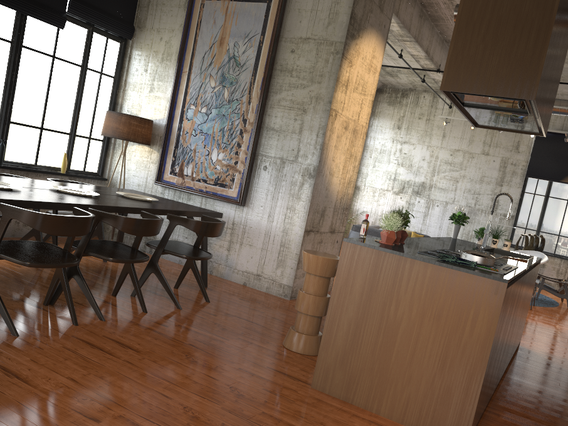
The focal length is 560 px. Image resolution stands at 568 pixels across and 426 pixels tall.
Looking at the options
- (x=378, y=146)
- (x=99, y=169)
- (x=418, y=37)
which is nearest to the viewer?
(x=99, y=169)

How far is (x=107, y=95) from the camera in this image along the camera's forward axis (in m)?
8.95

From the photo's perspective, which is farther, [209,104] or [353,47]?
[209,104]

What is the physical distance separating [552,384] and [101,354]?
482 centimetres

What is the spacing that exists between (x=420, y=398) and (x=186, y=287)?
3.74 meters

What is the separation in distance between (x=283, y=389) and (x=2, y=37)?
5914mm

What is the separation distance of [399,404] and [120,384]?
6.76 ft

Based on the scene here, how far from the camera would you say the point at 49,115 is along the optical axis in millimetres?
8060

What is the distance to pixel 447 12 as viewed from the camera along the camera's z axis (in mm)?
10662

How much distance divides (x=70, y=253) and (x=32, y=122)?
12.5 feet

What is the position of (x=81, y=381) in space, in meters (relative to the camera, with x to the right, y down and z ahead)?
(-1.38, 1.15, 3.72)

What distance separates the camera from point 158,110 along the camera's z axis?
345 inches

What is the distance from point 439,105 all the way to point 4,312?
624 inches

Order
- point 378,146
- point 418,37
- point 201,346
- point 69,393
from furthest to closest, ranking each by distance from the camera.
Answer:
1. point 378,146
2. point 418,37
3. point 201,346
4. point 69,393

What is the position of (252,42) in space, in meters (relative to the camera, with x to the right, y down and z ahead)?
(-0.45, -2.42, 7.93)

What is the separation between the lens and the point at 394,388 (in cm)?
422

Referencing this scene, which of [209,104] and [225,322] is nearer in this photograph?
[225,322]

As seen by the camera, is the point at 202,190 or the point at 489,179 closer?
the point at 202,190

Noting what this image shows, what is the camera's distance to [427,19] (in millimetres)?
11123

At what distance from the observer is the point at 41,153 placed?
807cm

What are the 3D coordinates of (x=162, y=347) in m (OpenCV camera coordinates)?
(-1.05, 1.15, 4.72)

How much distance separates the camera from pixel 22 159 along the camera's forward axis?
7832 millimetres

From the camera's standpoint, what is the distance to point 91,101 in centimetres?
869
